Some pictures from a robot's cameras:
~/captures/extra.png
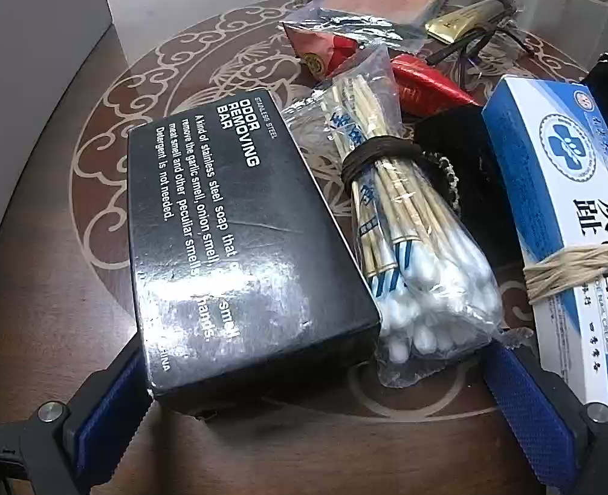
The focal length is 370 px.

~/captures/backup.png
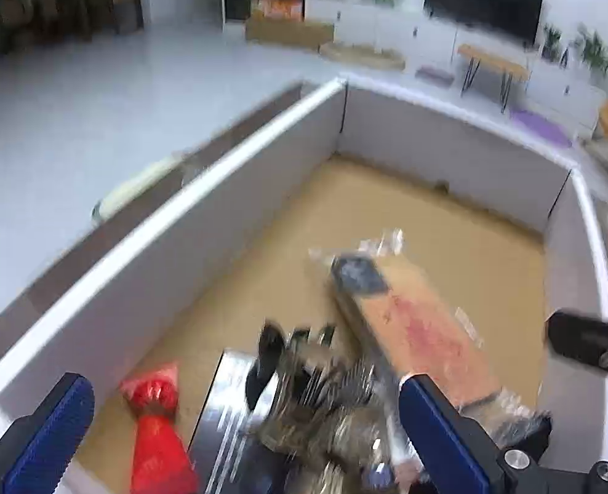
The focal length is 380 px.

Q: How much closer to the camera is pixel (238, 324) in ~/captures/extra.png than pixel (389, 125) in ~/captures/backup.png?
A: 39.4 cm
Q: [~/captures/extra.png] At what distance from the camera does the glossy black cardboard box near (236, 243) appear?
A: Approx. 9.7 cm
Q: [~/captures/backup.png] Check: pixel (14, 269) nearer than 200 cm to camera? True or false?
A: True
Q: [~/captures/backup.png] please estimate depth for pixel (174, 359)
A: Approx. 27.2 cm
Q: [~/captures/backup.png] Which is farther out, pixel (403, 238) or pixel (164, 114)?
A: Pixel (164, 114)
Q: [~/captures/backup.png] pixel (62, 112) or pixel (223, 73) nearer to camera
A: Pixel (62, 112)
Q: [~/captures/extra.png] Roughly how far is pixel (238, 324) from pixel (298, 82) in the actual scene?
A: Approx. 15.6 cm
